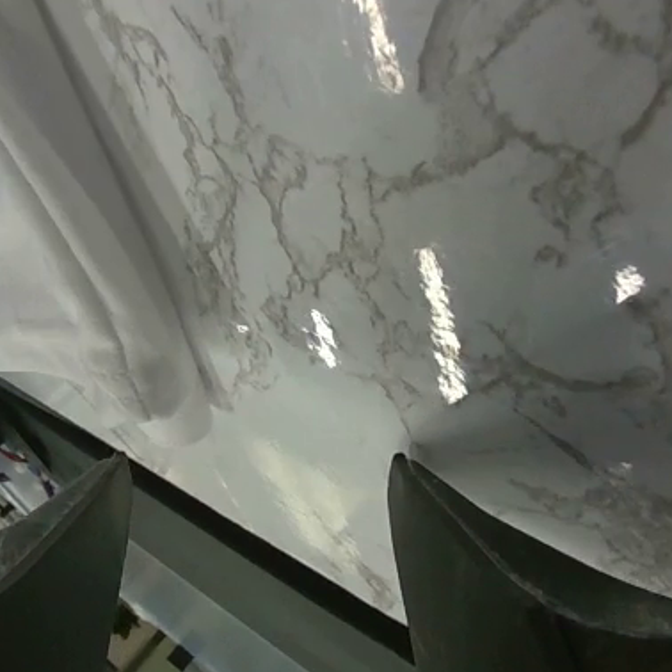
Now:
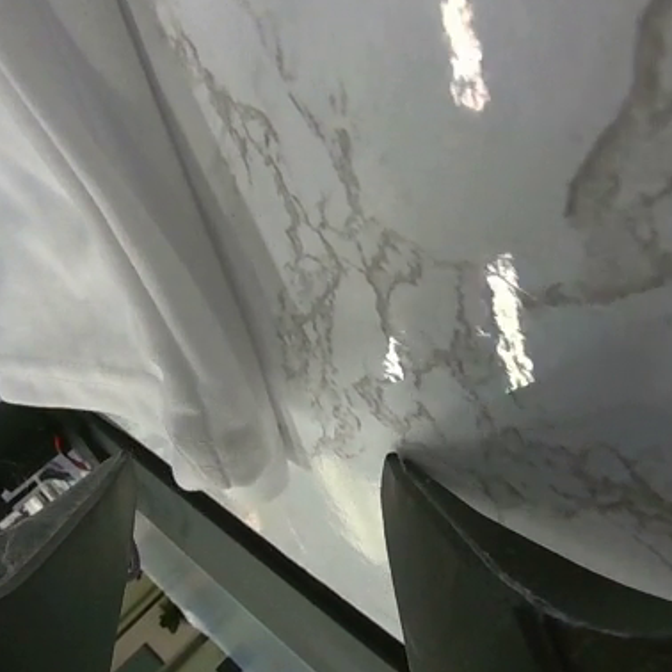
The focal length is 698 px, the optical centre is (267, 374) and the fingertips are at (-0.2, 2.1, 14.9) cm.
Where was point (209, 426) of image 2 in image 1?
[126, 359]
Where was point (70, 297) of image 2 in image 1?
out of view
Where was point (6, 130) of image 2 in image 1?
out of view
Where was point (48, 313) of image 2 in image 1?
out of view
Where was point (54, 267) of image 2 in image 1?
out of view
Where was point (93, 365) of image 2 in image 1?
[11, 322]
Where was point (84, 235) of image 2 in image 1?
out of view
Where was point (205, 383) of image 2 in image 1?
[119, 315]
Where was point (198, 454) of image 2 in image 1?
[116, 387]
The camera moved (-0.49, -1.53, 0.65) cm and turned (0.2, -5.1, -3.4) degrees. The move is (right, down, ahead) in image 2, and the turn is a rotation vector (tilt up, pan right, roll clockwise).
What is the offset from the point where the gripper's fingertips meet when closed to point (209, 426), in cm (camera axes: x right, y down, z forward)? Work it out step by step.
In image 1: (126, 359)
Lens distortion: small
Without the rotation = (126, 359) rotated by (-0.2, 5.1, 3.4) degrees = (191, 355)
Disparity in y = 355 - 426 = -71 px
Pixels from centre = 355 - 374 = -19 px
Depth = (focal length · move down - pixels from centre · move ahead) / disparity = (698 · (-1.53) - (-19) · 0.65) / (-71) = (-1067.94 - (-12.35)) / (-71) = -1055.59 / (-71) = 14.9 cm
Right of the camera = (x - centre x) · depth / focal length = (209 - 267) · 14.9 / 698 = -1.2 cm
Down from the camera = (y - centre y) · depth / focal length = (426 - 374) · 14.9 / 698 = 1.1 cm
From the fingertips = (right, down, depth) - fingertips = (-1.2, 1.1, 14.9) - (-0.2, 2.1, 14.9) = (-1.0, -1.0, 0.0) cm
Between the fingers? maybe
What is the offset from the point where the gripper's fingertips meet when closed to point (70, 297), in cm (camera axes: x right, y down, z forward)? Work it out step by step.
In image 1: out of view, so can't triangulate
Estimated depth ≈ 19.3 cm
Right of the camera = (x - centre x) · depth / focal length = (70 - 267) · 19.3 / 698 = -5.4 cm
Down from the camera = (y - centre y) · depth / focal length = (297 - 374) · 19.3 / 698 = -2.1 cm
From the fingertips = (right, down, depth) - fingertips = (-5.4, -2.1, 19.3) - (-0.2, 2.1, 14.9) = (-5.2, -4.2, 4.4) cm
Between the fingers? no
